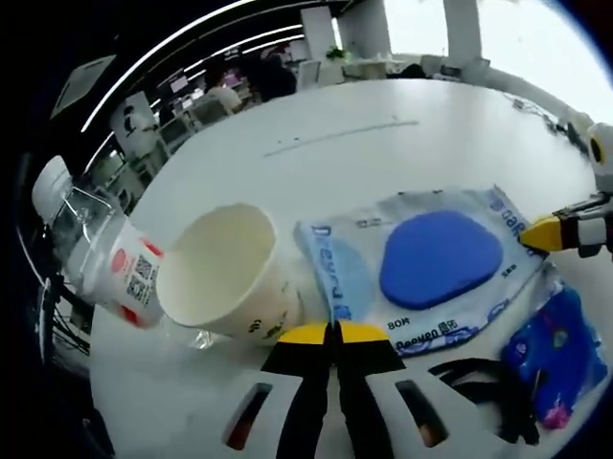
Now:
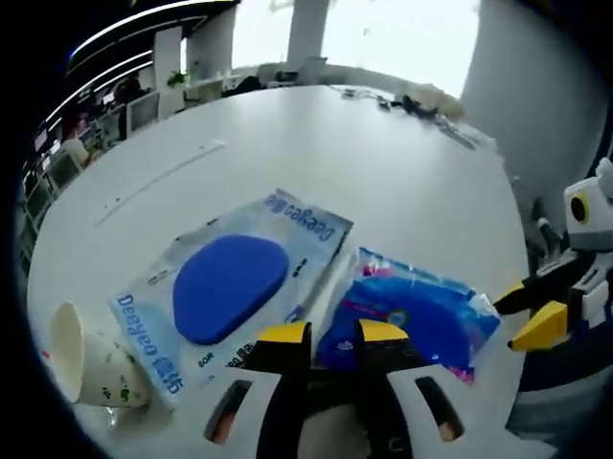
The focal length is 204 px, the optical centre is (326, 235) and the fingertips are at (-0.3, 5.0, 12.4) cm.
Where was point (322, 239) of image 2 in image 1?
[528, 254]
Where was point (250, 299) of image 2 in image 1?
[464, 281]
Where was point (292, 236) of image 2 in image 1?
[506, 240]
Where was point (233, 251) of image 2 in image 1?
[455, 229]
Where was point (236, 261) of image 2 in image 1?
[460, 239]
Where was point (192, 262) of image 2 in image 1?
[413, 222]
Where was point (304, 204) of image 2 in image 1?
[519, 214]
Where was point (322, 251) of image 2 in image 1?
[528, 264]
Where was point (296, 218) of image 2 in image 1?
[511, 226]
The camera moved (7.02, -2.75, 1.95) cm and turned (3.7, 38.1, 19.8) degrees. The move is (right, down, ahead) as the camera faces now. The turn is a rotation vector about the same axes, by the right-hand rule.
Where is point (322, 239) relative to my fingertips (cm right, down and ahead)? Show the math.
In image 1: (528, 254)
Lens distortion: too large to triangulate
Depth: about 17.8 cm
Right of the camera = (x - centre x) * depth / focal length = (322 - 326) * 17.8 / 204 = -0.3 cm
Down from the camera = (y - centre y) * depth / focal length = (239 - 235) * 17.8 / 204 = 0.3 cm
From the fingertips = (right, down, depth) - fingertips = (-0.3, 0.3, 17.8) - (-0.3, 5.0, 12.4) = (0.0, -4.7, 5.4) cm
If I closed now, would that point be between the fingertips? no
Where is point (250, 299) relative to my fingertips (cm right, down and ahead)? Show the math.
In image 1: (464, 281)
Lens distortion: too large to triangulate
Depth: about 13.8 cm
Right of the camera: about -5.6 cm
Down from the camera: about 4.7 cm
From the fingertips = (right, down, depth) - fingertips = (-5.6, 4.7, 13.8) - (-0.3, 5.0, 12.4) = (-5.3, -0.3, 1.4) cm
If I closed now, would that point be between the fingertips? no
